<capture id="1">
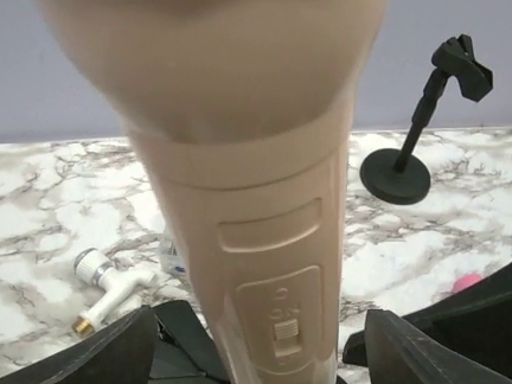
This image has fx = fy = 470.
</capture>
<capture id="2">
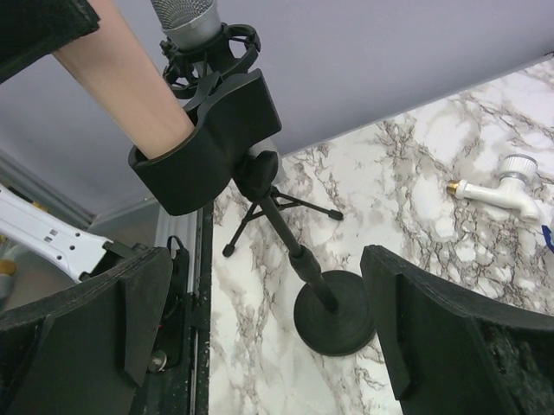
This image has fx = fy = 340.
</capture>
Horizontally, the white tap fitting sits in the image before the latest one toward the left.
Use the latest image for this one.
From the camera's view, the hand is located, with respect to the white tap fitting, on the left.
